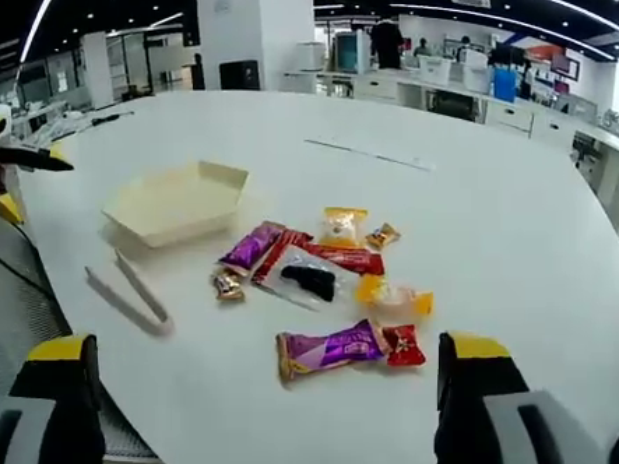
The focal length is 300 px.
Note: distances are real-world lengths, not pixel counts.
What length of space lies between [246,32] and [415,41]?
15.793 feet

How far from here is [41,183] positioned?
1.612ft

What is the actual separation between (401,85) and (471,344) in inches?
105.00

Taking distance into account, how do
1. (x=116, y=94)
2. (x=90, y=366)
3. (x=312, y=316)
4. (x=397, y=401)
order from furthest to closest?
(x=116, y=94)
(x=312, y=316)
(x=397, y=401)
(x=90, y=366)

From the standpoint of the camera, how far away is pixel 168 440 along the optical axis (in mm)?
148

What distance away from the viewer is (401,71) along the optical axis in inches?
104.78

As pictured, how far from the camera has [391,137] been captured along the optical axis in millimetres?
692

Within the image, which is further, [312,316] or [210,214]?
[210,214]

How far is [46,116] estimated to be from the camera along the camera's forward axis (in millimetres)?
3331

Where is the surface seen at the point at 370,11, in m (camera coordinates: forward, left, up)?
(5.082, -1.545, 4.756)

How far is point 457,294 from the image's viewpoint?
0.270 meters

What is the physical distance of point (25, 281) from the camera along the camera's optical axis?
246mm

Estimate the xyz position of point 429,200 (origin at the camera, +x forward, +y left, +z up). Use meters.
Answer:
(0.428, -0.187, 0.045)

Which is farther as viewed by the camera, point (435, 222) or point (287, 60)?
point (287, 60)

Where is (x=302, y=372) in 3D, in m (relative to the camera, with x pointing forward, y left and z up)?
(0.197, 0.002, -0.102)

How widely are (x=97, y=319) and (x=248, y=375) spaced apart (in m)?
0.162

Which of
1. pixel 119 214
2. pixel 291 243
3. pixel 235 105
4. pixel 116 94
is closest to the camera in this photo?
pixel 291 243

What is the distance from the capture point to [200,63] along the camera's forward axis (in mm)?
3109

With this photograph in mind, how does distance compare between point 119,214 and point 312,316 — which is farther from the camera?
point 119,214

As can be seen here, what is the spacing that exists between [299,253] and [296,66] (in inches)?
119.40

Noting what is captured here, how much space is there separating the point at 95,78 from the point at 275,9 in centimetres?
441.7

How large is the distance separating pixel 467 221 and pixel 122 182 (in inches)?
23.46

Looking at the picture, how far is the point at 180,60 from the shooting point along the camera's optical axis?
4985mm
